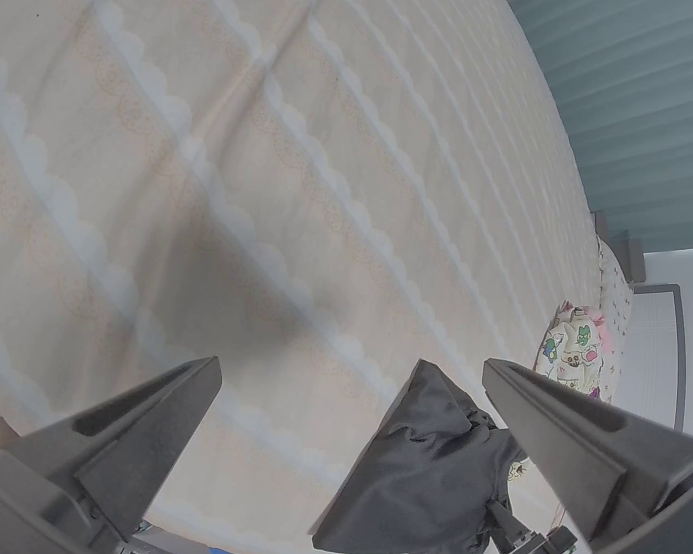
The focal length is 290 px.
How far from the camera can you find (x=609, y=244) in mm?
1287

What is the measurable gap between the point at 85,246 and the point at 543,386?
186mm

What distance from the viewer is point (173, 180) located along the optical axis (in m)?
0.13

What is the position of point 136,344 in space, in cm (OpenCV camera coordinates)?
(-10.4, 3.7, 12.4)

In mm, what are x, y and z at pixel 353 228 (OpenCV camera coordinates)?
(5, -35, 207)

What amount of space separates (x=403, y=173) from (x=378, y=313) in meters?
0.12

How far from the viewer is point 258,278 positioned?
0.539 ft

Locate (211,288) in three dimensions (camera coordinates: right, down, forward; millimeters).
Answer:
(-73, 8, 147)

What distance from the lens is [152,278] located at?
128mm

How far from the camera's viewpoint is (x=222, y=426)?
0.15 meters

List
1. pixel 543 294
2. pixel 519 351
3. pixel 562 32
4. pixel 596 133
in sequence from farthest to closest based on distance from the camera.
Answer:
pixel 596 133
pixel 562 32
pixel 543 294
pixel 519 351

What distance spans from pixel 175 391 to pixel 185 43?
188 millimetres

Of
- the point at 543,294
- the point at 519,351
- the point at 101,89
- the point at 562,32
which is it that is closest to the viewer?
the point at 101,89

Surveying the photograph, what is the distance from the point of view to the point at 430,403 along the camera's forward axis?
0.24 m

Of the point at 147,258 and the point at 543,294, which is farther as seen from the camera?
the point at 543,294

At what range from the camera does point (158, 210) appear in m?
0.13

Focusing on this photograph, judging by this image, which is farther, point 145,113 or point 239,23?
point 239,23

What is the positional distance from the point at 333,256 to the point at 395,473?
182 millimetres

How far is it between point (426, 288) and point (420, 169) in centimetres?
11.3

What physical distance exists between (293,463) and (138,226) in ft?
0.57

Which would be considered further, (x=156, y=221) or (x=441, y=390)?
(x=441, y=390)

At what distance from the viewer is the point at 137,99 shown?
0.11 m

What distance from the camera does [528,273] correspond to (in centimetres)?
44.0
